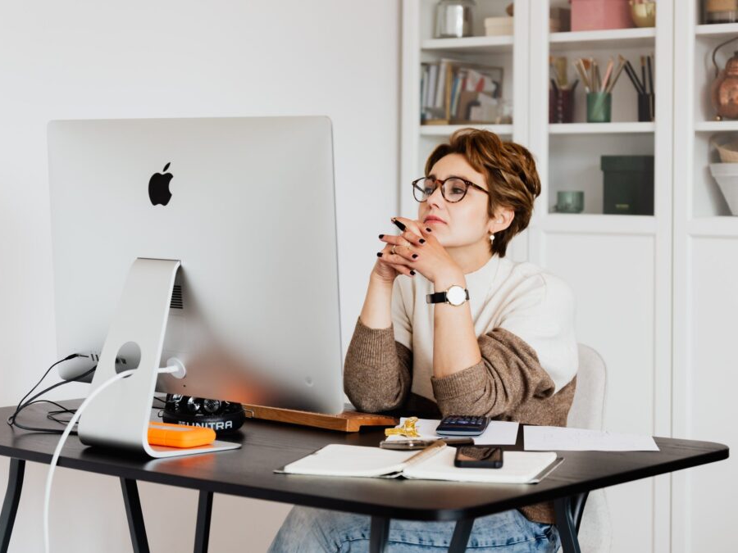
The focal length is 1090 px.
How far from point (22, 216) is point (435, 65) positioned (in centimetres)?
170

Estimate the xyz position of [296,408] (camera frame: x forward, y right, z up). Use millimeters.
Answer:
(1589, -106, -193)

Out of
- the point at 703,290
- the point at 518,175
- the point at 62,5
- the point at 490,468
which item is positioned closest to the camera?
the point at 490,468

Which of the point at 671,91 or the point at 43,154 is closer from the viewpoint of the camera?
the point at 43,154

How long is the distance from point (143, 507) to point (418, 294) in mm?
1124

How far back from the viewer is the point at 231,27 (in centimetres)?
301

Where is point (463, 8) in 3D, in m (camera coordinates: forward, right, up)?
(3.62, 0.31, 0.89)

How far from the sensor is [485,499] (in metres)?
1.27

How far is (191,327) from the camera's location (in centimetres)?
162

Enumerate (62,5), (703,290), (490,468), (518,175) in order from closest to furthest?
(490,468) → (518,175) → (62,5) → (703,290)

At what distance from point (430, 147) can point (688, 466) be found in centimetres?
231

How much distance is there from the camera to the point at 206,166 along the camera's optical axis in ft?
5.11

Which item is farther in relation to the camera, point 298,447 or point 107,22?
point 107,22

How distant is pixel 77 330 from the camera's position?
176cm

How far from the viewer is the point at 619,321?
329 cm

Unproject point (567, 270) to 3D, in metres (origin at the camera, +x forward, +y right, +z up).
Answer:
(3.38, 0.61, 0.02)

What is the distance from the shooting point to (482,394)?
183cm

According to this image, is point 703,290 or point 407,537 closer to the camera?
point 407,537

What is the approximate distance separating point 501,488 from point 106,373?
628 millimetres

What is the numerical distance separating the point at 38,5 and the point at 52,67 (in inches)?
5.4

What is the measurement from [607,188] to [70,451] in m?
2.22

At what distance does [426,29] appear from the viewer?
3.65 metres

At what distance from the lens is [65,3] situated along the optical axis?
97.7 inches
